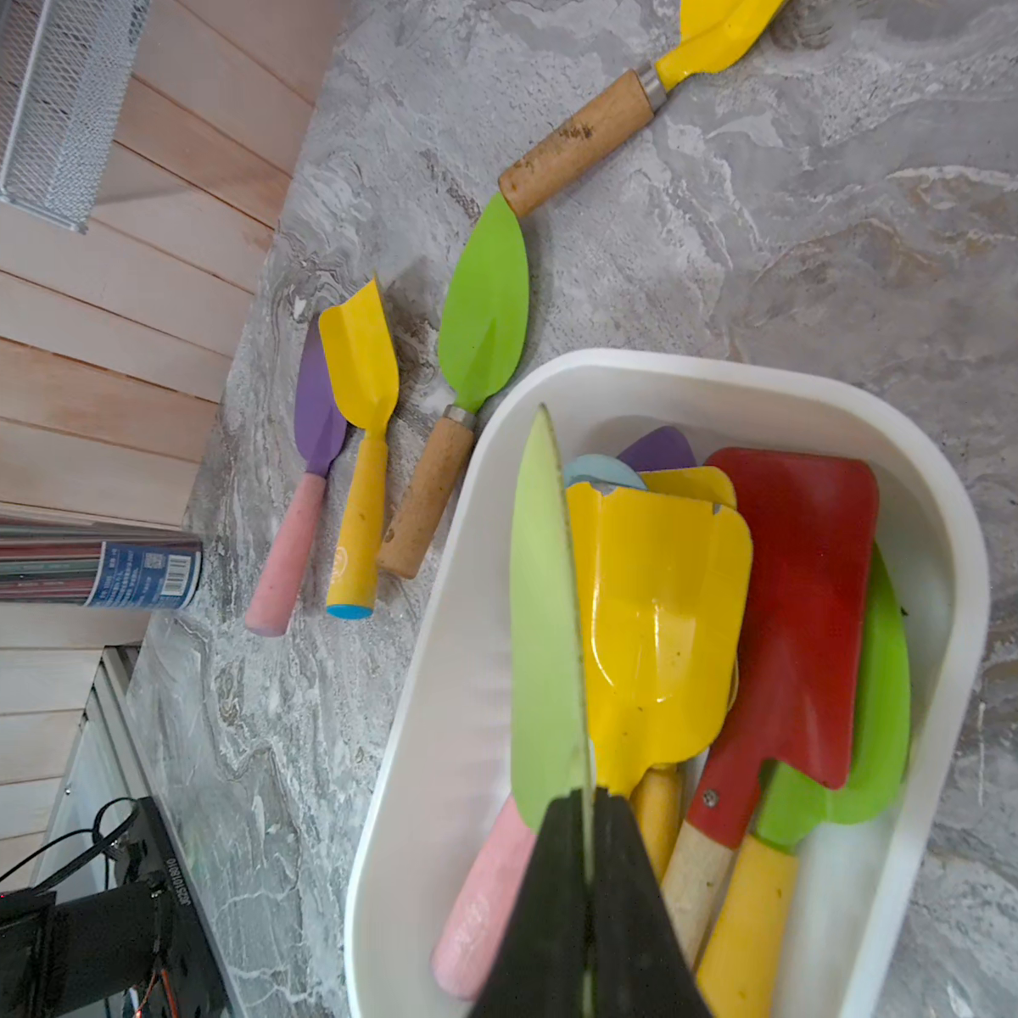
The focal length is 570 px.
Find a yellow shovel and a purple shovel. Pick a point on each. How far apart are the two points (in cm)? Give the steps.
Yellow shovel: at (362, 366), depth ≈ 37.0 cm
Purple shovel: at (322, 426), depth ≈ 39.9 cm
Offset in the image plane ≈ 5.1 cm
Depth offset = 39.9 - 37.0 = 2.9 cm
Straight-line distance = √(offset in the image plane² + depth offset²) = √(5.1² + 2.9²) = 5.9 cm
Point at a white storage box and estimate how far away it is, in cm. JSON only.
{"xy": [611, 394], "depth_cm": 20.1}
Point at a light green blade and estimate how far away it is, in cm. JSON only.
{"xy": [486, 302], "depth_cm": 31.3}
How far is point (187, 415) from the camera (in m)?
0.596
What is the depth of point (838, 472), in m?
0.167
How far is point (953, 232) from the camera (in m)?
0.189
